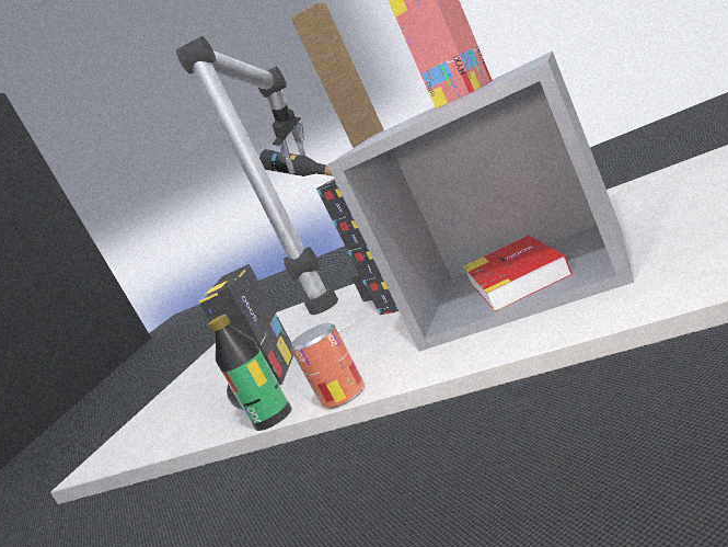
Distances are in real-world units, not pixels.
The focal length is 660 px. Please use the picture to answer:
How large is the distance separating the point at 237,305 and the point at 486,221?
470 millimetres

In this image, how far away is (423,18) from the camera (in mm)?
985

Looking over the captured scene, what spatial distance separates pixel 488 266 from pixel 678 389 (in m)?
0.95

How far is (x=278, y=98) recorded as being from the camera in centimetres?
173.6

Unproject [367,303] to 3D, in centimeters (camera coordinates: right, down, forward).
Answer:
(0.7, 6.4, 142.8)

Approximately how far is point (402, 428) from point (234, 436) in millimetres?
1274

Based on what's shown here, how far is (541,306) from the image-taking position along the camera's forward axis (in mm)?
941

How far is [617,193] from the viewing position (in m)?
1.32

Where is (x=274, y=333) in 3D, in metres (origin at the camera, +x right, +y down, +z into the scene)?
(-0.172, 0.115, 1.264)

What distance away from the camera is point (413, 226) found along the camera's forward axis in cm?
114.9

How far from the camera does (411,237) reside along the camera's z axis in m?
1.12

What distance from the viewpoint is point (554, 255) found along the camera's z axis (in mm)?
984

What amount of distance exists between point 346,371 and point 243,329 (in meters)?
0.28

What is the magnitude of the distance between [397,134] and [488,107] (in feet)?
0.91

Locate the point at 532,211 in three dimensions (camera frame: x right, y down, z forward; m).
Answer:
(0.300, -0.111, 1.156)

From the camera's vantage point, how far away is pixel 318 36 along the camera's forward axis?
2599 millimetres

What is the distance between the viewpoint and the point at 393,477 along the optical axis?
198.5cm

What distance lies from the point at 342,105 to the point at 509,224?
1646 millimetres

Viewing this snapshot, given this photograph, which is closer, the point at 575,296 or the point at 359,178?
the point at 575,296
